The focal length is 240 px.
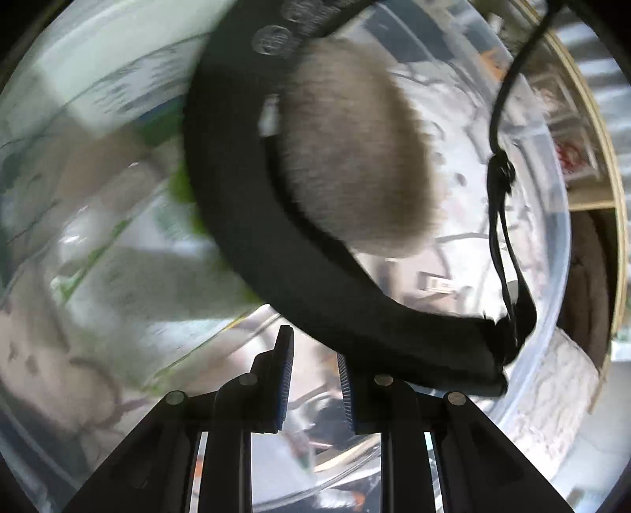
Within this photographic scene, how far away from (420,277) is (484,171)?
0.802ft

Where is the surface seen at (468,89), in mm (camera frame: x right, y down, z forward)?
(294, -355, 304)

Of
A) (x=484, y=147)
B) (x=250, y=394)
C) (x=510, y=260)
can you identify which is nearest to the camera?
(x=250, y=394)

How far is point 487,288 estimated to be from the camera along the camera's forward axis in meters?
0.359

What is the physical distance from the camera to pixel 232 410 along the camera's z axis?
6.1 cm

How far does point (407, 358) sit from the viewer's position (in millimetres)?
87

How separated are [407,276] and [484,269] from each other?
7.28 inches

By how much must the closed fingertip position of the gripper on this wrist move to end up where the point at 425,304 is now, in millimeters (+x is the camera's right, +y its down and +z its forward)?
(141, 6, 169)

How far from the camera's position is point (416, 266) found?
0.962 feet

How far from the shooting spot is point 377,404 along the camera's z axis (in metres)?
0.070

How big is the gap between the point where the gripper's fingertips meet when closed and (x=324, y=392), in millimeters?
162

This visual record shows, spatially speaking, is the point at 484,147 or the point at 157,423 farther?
the point at 484,147

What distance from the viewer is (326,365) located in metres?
0.254

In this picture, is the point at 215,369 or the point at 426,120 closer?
the point at 215,369

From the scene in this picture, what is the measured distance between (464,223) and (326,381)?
301mm

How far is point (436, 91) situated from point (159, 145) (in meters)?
0.410

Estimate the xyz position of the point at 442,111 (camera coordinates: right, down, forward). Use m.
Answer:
(0.202, -0.261, 0.293)

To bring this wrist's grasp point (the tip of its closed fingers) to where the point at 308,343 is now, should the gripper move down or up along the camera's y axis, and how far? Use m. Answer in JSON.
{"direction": "down", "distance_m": 0.037}

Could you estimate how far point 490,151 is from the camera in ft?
1.071

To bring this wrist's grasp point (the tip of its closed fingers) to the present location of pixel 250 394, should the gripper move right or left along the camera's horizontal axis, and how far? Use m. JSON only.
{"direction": "left", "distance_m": 0.023}

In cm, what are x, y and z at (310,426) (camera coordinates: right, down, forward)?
(-0.9, 18.1, 24.6)

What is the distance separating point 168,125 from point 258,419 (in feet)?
0.732

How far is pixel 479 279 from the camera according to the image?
1.137ft

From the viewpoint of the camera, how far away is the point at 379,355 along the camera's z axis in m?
0.089

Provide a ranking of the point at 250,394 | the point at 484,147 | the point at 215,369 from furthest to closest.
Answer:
1. the point at 484,147
2. the point at 215,369
3. the point at 250,394

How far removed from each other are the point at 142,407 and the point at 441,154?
49.5 centimetres
